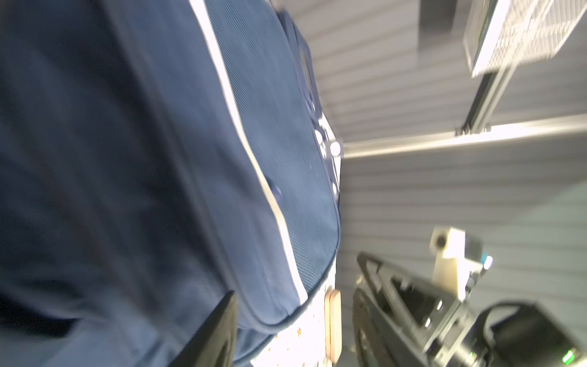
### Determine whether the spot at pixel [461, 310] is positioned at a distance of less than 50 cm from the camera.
yes

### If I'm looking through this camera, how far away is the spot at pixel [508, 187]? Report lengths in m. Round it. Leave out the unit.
0.61

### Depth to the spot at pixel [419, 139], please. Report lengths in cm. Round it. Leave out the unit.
75

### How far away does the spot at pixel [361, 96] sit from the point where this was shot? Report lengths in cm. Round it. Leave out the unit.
62

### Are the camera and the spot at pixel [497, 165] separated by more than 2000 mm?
no

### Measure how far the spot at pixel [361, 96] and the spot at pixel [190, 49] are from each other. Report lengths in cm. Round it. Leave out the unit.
61

